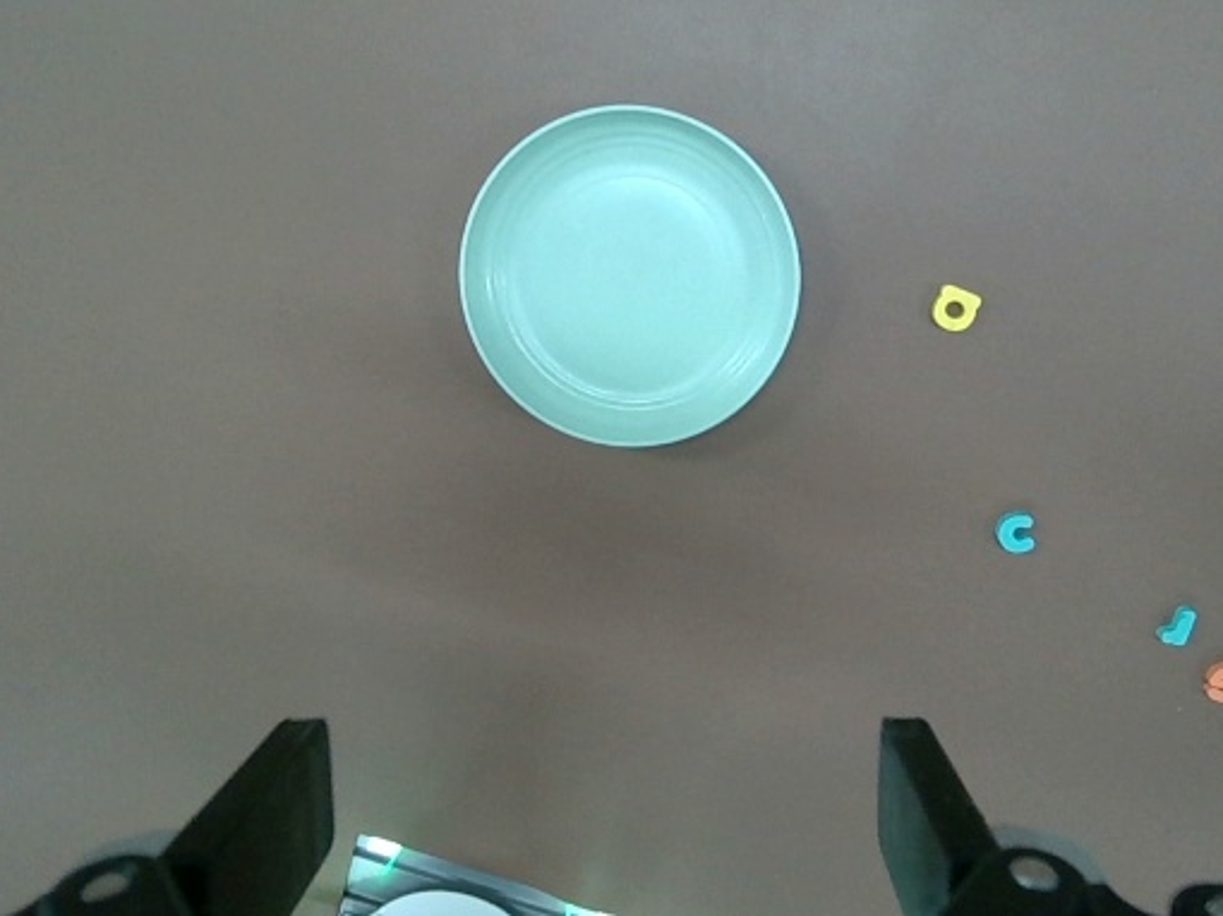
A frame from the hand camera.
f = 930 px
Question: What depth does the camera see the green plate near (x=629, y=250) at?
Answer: 0.551 m.

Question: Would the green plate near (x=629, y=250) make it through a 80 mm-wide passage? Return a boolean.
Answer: False

